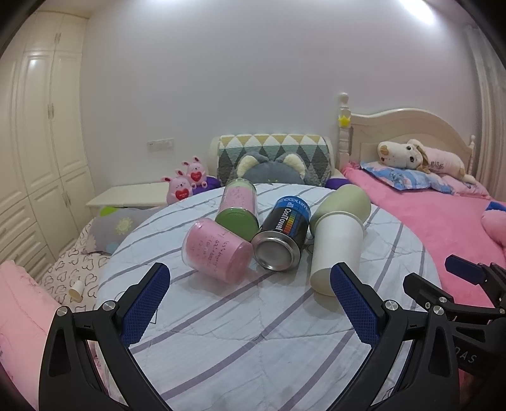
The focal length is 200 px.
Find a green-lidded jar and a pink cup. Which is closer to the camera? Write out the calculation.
Green-lidded jar: pixel (237, 213), depth ≈ 28.0 cm
Pink cup: pixel (211, 250), depth ≈ 21.4 cm
Comparison: 21.4 < 28.0
Closer to the camera: pink cup
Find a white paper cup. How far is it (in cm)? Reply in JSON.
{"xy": [340, 231], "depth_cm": 21.3}
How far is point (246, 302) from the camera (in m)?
0.20
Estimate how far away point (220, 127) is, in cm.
124.7
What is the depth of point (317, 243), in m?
0.22
